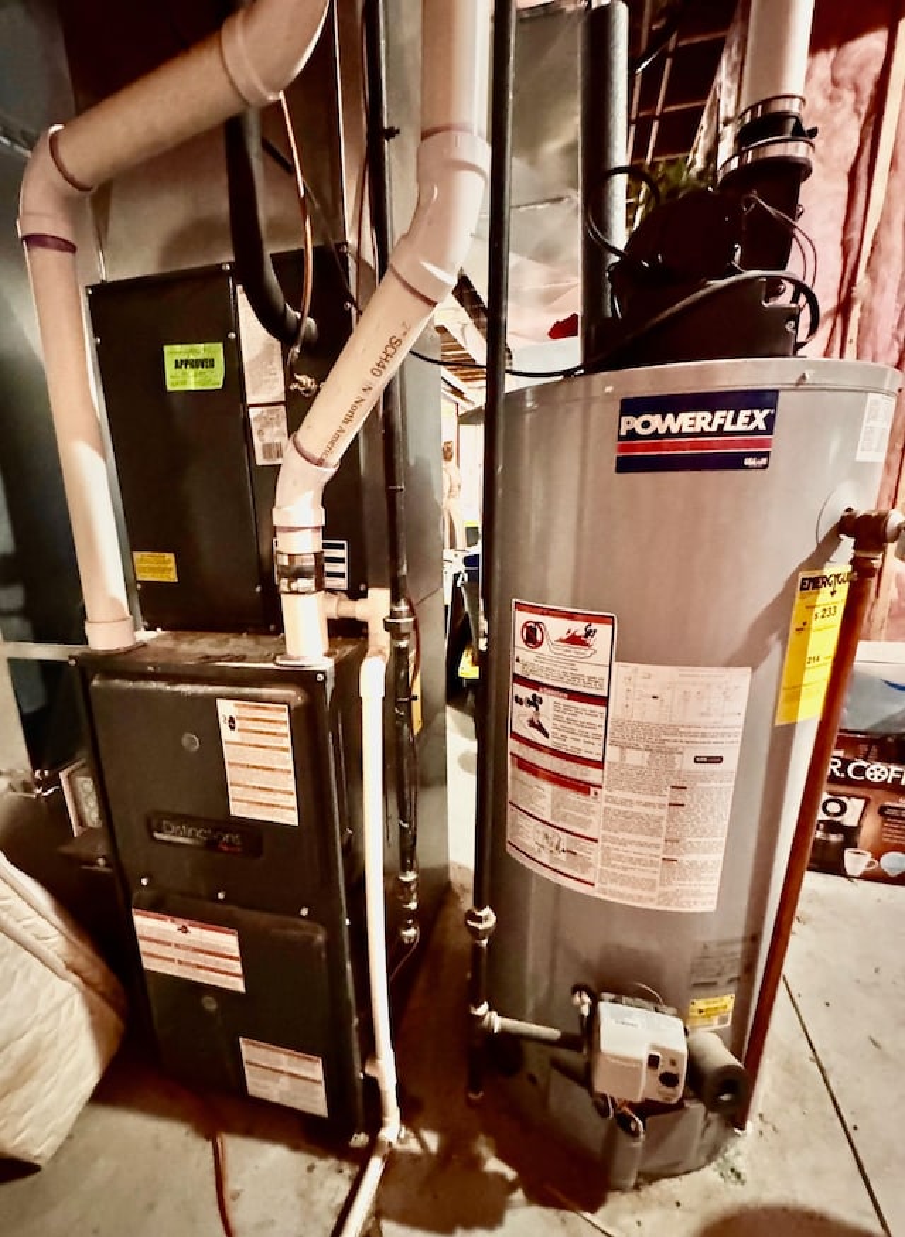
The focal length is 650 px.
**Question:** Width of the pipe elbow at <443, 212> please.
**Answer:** approximately 7.1cm

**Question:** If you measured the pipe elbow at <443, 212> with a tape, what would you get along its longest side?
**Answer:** approximately 19.3cm

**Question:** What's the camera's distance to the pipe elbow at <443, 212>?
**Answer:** approximately 73.4cm

